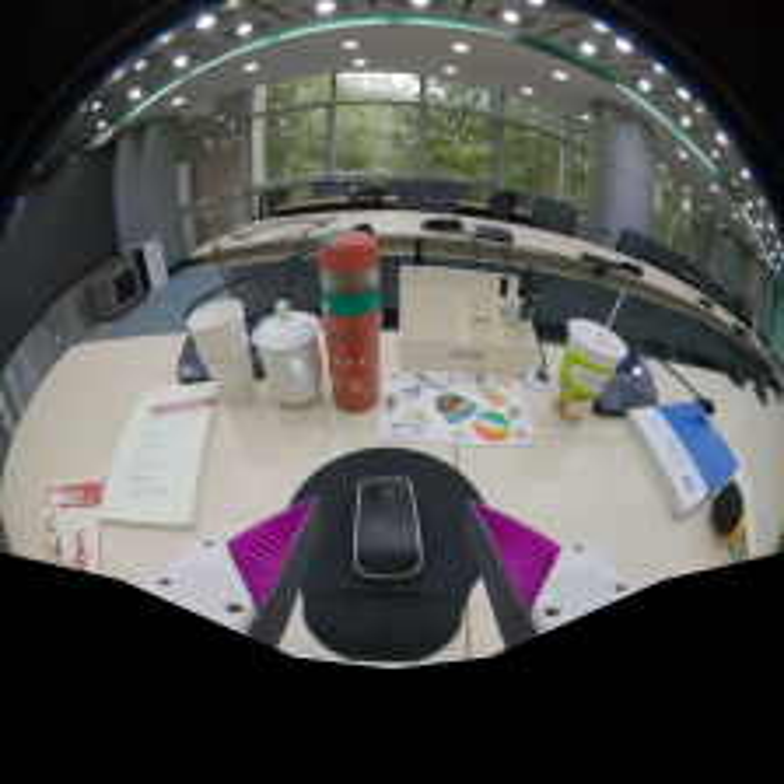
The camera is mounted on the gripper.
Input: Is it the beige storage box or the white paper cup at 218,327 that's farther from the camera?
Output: the beige storage box
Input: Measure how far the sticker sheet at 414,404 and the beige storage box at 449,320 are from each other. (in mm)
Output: 165 millimetres
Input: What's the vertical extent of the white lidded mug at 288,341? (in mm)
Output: 124 millimetres
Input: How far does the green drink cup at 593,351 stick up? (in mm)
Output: 136 millimetres
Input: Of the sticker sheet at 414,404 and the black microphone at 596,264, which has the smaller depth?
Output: the sticker sheet
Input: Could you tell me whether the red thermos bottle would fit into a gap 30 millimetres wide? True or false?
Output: false
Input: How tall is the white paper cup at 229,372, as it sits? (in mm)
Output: 91 millimetres
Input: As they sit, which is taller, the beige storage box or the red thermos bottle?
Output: the red thermos bottle
